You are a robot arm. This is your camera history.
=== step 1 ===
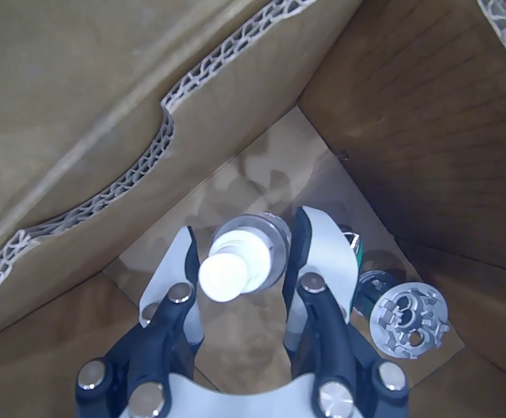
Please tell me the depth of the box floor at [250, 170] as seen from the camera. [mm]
Roughly 213 mm.
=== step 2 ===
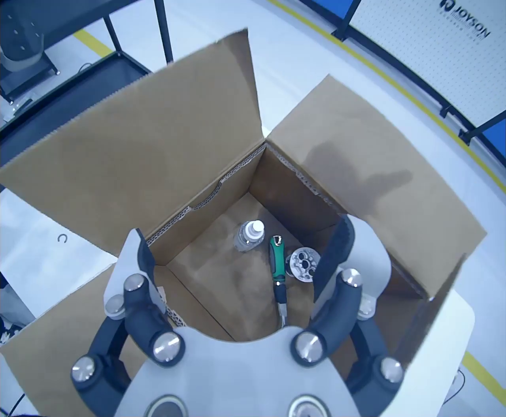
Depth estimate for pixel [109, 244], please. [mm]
Roughly 187 mm.
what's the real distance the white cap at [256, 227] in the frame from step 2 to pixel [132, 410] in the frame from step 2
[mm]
Roughly 201 mm.
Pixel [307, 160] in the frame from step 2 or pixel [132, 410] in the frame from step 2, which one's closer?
Pixel [132, 410] in the frame from step 2.
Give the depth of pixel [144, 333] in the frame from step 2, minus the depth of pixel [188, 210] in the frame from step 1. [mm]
-154 mm.
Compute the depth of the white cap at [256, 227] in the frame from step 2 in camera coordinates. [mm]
Roughly 239 mm.
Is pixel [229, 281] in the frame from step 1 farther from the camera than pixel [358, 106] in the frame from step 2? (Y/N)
N.
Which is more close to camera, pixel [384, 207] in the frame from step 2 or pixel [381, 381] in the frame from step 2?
Pixel [381, 381] in the frame from step 2.
